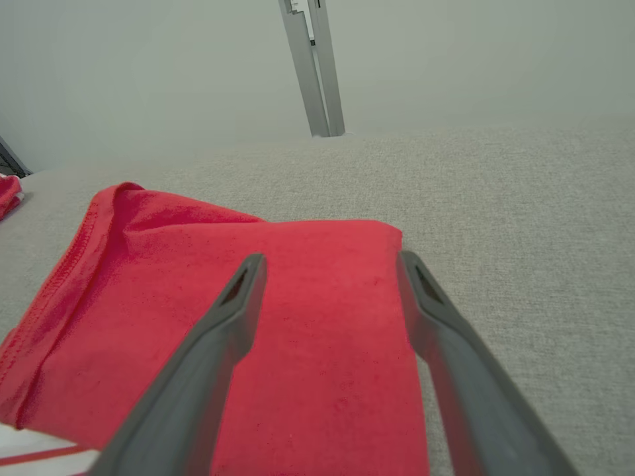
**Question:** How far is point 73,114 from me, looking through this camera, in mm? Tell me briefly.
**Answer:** Around 846 mm.

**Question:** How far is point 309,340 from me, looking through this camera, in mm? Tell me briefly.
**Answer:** Around 146 mm.

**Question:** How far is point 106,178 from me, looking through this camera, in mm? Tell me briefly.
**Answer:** Around 425 mm.

